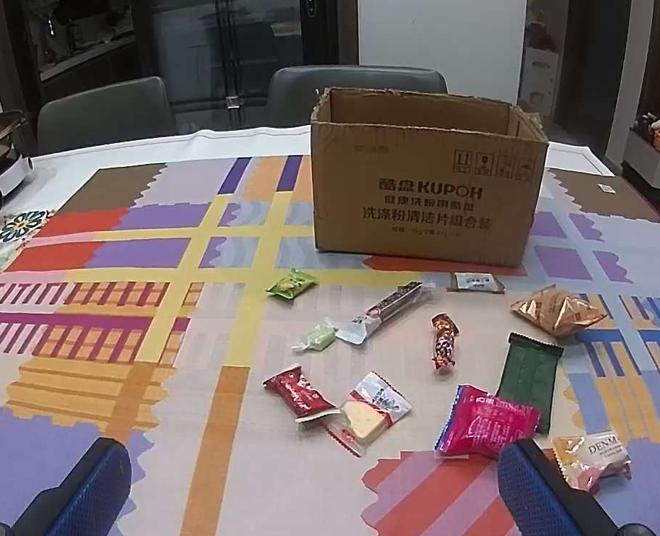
(1) From the camera, how far is the surface at (591, 341)?
(A) 1030 mm (B) 384 mm (C) 1686 mm (D) 629 mm
Solution: B
(2) I'm wondering how far the surface at (591, 341) is from the surface at (490, 409).
(A) 99 mm (B) 174 mm
Solution: B
(3) What's the length of the vector from the surface at (189, 450) to the surface at (556, 50)?
(A) 4022 mm (B) 2012 mm
Solution: A
(4) Could you figure out which of the surface at (490, 409) and the surface at (556, 50) is farther away?
(A) the surface at (490, 409) (B) the surface at (556, 50)
Solution: B
(5) What's farther from the viewpoint: the surface at (576, 32) or the surface at (189, 450)?
(A) the surface at (576, 32) (B) the surface at (189, 450)
Solution: A
(6) Estimate depth: the surface at (490, 218).
(A) 1153 mm (B) 713 mm (C) 273 mm (D) 441 mm
Solution: D
(7) What is the distance between the camera and the surface at (202, 70)?
(A) 2728 mm (B) 1641 mm
Solution: B
